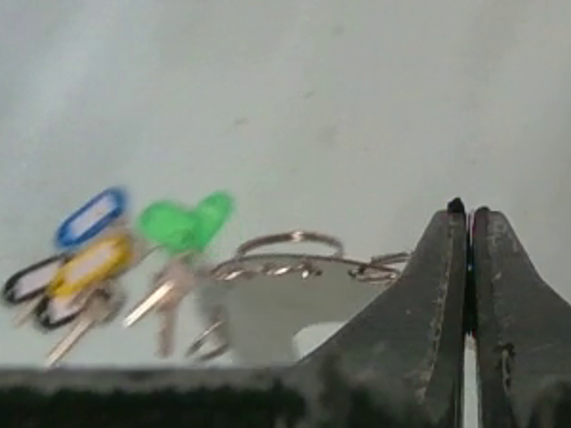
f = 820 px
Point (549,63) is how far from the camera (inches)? about 18.1 inches
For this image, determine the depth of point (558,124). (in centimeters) about 43.8 centimeters
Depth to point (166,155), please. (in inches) about 21.6 inches
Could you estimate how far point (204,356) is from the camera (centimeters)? about 46.8 centimeters
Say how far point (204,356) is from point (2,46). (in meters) about 0.331 meters
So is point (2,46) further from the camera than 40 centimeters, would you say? yes
